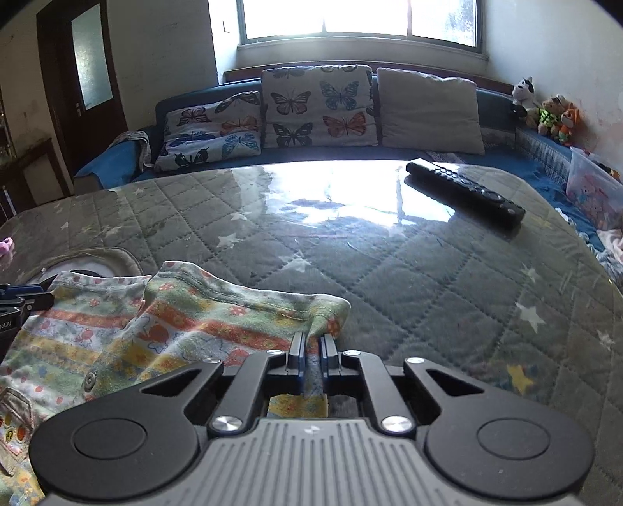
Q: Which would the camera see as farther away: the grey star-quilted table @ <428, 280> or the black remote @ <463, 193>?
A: the black remote
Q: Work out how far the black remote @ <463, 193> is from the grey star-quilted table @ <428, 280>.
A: roughly 0.16 meters
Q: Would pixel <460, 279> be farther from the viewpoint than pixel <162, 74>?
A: no
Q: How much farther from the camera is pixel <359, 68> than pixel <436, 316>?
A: roughly 1.09 meters
